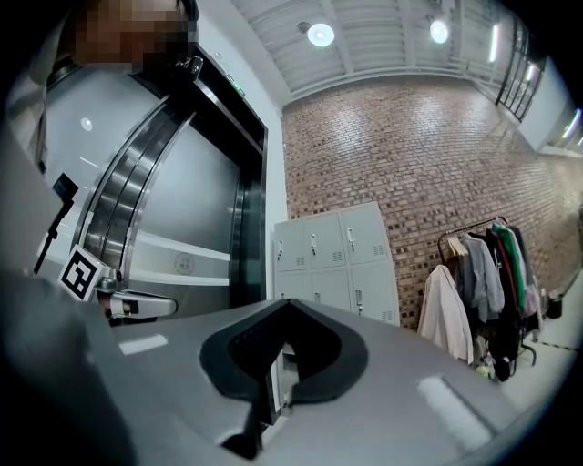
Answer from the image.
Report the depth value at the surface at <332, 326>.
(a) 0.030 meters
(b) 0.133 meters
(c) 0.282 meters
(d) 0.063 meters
d
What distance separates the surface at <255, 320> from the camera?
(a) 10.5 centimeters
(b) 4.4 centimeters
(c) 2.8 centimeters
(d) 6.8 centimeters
d
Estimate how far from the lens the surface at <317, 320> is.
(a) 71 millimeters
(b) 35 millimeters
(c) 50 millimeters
a
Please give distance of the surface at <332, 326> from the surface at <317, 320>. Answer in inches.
0.4 inches
